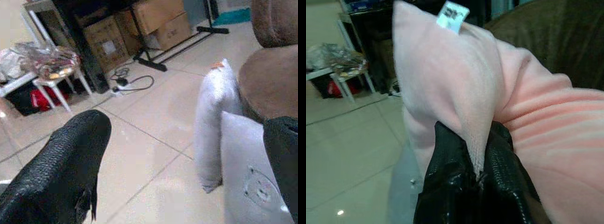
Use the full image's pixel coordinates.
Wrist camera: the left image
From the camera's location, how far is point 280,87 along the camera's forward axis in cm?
58.0

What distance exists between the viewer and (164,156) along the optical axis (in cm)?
110.9

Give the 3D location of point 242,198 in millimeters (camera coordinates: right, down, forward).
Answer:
(205, 190, 527)

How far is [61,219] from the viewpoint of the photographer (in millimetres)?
67

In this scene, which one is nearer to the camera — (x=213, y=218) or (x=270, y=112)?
(x=270, y=112)

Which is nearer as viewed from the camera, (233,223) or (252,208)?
(252,208)

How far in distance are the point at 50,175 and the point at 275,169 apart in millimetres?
76

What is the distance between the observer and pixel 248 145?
20.29 inches

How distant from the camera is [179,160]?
3.478 feet

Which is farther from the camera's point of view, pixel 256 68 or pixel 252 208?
pixel 256 68

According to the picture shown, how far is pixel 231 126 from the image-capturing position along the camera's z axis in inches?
22.93

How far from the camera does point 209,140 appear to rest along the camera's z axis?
772 millimetres

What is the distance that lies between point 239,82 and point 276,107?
187 millimetres

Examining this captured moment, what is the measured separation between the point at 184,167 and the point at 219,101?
1.444 feet

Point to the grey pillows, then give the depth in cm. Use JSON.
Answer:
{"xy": [243, 167], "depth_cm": 51.5}

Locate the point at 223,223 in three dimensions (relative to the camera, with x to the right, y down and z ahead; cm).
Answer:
(23.8, 35.9, 78.1)

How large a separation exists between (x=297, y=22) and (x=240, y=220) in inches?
23.63

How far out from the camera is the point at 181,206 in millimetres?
884
